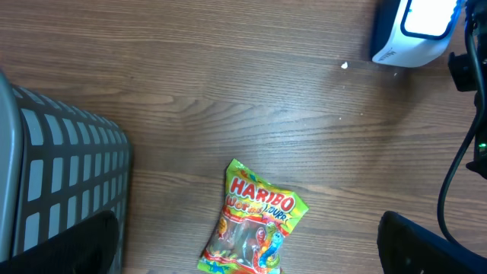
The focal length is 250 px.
the packet distance from fingertips (meters) = 0.291
